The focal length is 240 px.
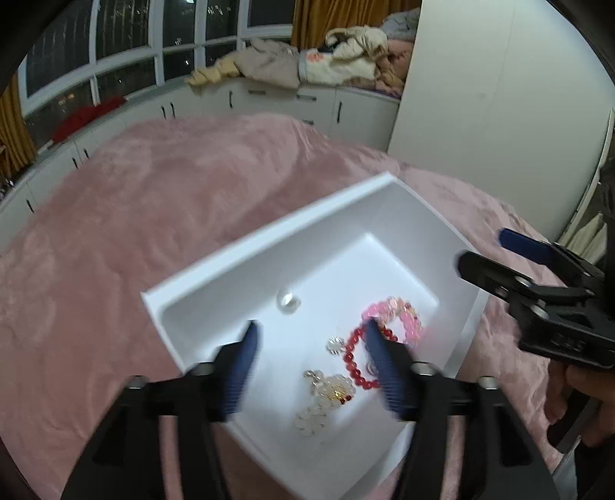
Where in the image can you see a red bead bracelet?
(354, 342)

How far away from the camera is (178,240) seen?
0.26 metres

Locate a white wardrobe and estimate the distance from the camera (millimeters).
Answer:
(481,115), 657 millimeters

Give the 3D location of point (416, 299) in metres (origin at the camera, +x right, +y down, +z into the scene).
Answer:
(0.142, 0.046, 0.291)

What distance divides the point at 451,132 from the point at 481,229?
71.4 centimetres

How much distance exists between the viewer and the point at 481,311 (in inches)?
6.99

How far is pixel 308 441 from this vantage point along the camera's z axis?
0.567ft

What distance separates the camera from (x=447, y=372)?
137mm

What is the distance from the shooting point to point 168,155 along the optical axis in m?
0.42

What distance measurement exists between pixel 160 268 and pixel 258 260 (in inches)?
5.81

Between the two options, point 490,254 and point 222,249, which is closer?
point 222,249

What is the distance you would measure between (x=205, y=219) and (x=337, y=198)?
0.603 feet

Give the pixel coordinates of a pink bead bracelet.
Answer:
(411, 323)

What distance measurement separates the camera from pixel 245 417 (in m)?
0.18

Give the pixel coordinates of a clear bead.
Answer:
[287,300]

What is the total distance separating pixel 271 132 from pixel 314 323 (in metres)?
0.40

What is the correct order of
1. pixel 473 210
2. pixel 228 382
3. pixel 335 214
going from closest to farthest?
pixel 228 382, pixel 335 214, pixel 473 210

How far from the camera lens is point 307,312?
0.831ft

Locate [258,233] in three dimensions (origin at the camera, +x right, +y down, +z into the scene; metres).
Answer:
(-0.038, -0.023, 0.173)

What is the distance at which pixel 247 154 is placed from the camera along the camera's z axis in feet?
1.25

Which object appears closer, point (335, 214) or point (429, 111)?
point (335, 214)

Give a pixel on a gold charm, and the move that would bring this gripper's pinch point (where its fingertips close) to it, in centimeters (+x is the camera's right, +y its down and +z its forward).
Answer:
[327,396], offset (1.7, 9.3, 7.2)

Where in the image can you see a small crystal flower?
(335,344)
